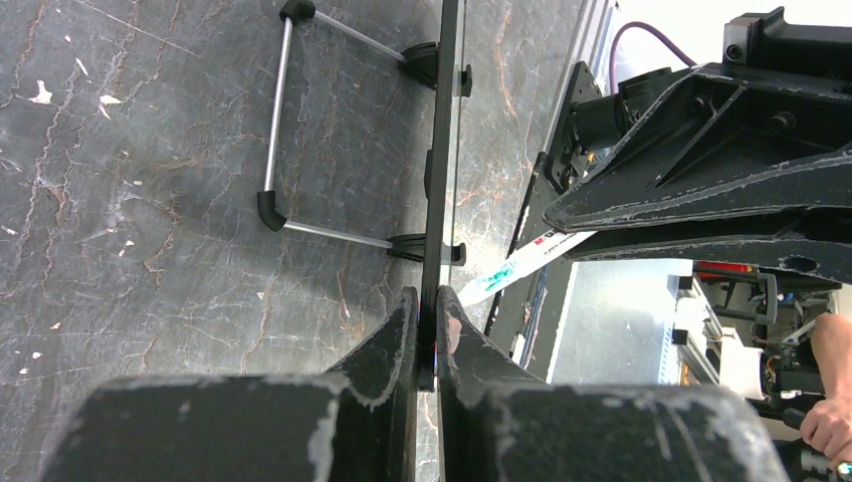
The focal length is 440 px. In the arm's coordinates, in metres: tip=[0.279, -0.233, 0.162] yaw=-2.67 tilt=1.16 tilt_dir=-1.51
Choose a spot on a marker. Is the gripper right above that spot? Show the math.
Marker: at (552, 245)
Spot straight below the gripper: (254, 296)
Gap right in the picture ≈ 0.043 m
Gap up in the picture ≈ 0.018 m
Picture right, in the arm's axes = (cos(yaw), sin(yaw)) = (cos(-2.67), sin(-2.67)) = (-0.891, -0.454)
Picture up, in the arm's axes = (-sin(yaw), cos(yaw)) = (0.454, -0.891)
Move = gap right · picture right + gap up · picture up = 0.043 · (-0.891, -0.454) + 0.018 · (0.454, -0.891) = (-0.030, -0.036) m
Target = tip + move = (0.279, -0.233) + (-0.030, -0.036) = (0.249, -0.269) m
Length of the move = √((-0.030)² + (-0.036)²) = 0.047 m
Lined up (within 0.02 m)? 0.047 ≥ 0.02, so no
